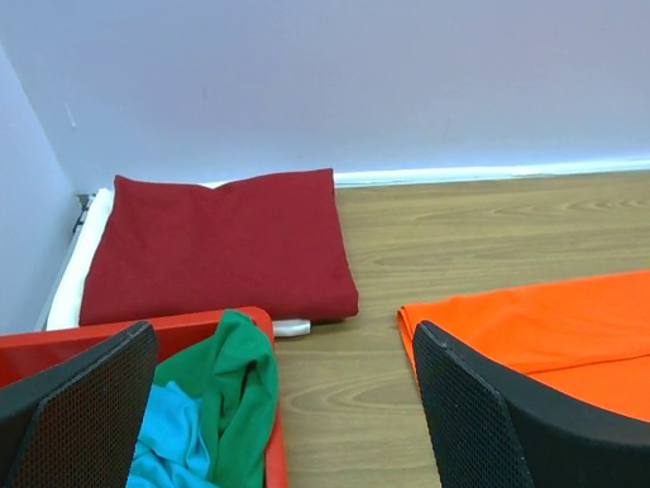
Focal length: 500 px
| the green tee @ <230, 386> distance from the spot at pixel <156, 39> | 41 centimeters |
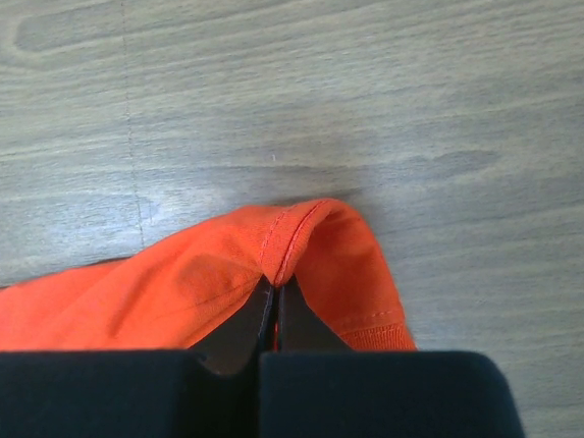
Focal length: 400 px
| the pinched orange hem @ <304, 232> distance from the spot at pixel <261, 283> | 2 centimeters |
